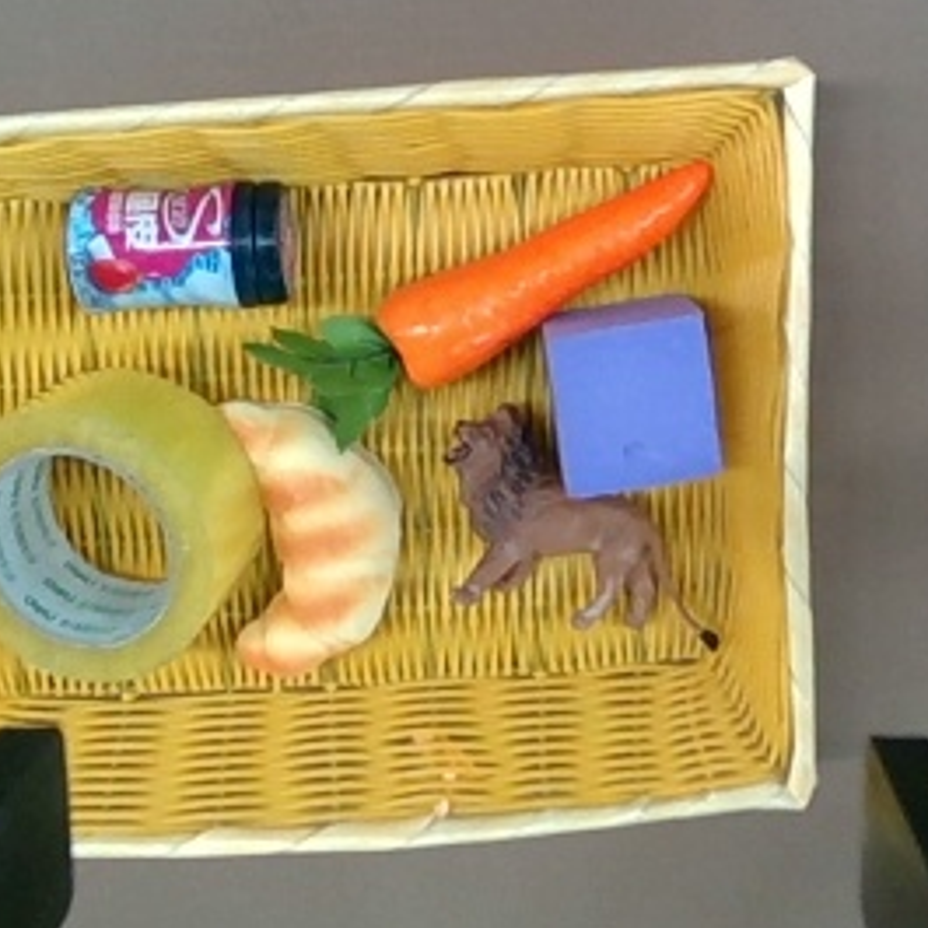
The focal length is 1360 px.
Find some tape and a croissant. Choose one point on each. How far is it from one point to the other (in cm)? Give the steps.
Tape: pixel (82, 621), depth ≈ 52.5 cm
Croissant: pixel (330, 499), depth ≈ 53.0 cm
Gap across the image ≈ 10.7 cm
Depth gap = 53.0 - 52.5 = 0.5 cm
Distance = √(gap across the image² + depth gap²) = √(10.7² + 0.5²) = 10.7 cm
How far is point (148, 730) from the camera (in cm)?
56.2
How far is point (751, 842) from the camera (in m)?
0.596
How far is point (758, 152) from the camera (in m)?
0.503
